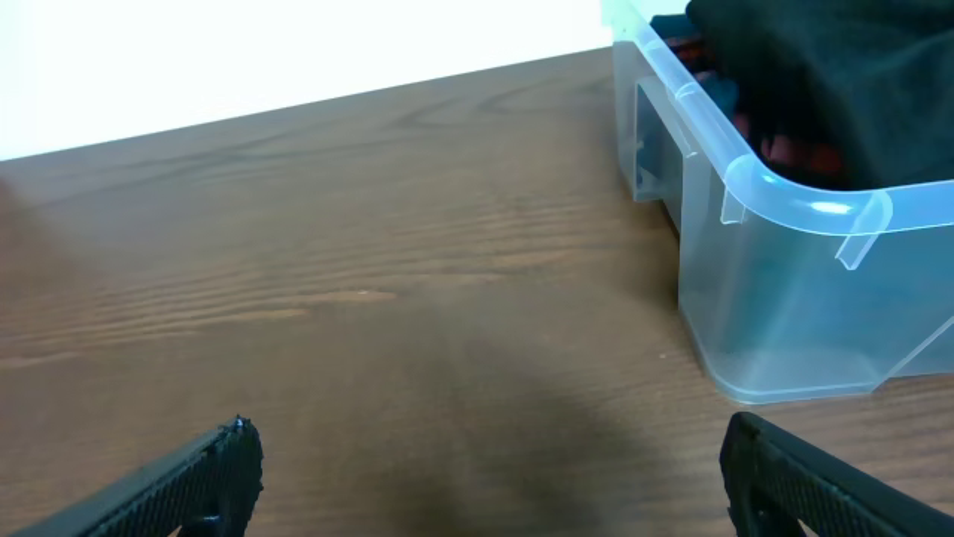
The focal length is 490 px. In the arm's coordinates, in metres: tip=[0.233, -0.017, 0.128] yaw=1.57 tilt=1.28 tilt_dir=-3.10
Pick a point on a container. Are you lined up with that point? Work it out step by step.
Container: pixel (775, 194)
Going straight down, the gripper lands: below the picture
Gap right in the picture ≈ 0.090 m
Gap up in the picture ≈ 0.076 m
Picture right, in the arm's axes = (cos(yaw), sin(yaw)) = (cos(1.57), sin(1.57)) = (0.001, 1.000)
Picture up, in the arm's axes = (-sin(yaw), cos(yaw)) = (-1.000, 0.001)
Move = gap right × picture right + gap up × picture up = 0.090 × (0.001, 1.000) + 0.076 × (-1.000, 0.001) = (-0.076, 0.090) m
Goal = tip + move = (0.233, -0.017) + (-0.076, 0.090) = (0.157, 0.073) m
Length of the move = √((-0.076)² + 0.090²) = 0.118 m
Lined up (within 0.02 m)? 0.118 ≥ 0.02, so no
